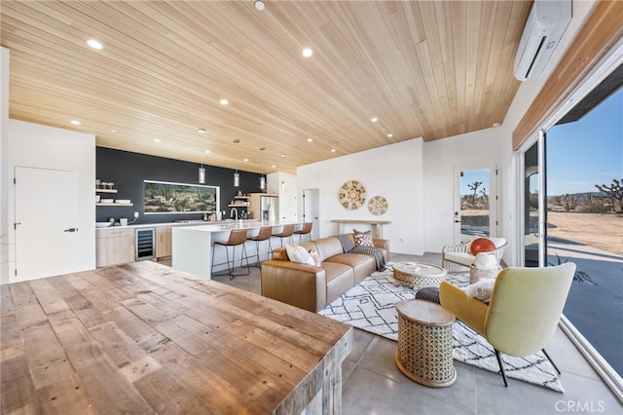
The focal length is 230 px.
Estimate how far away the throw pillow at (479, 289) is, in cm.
179.7
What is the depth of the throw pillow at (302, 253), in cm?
296.5
